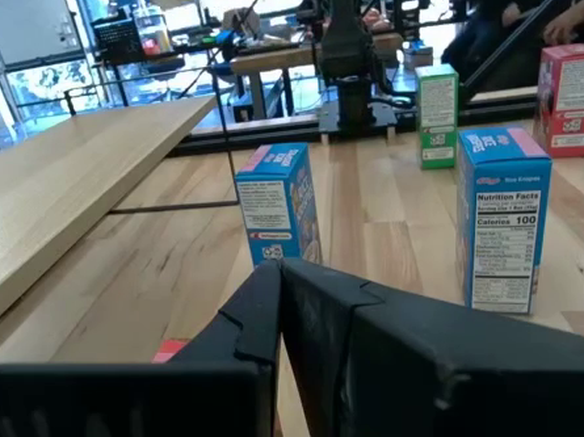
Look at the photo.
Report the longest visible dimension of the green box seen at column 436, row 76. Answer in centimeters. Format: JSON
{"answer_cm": 12.8}

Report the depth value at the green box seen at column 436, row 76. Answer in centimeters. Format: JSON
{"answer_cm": 50.1}

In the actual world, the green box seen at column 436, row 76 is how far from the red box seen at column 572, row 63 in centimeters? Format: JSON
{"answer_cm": 14.2}

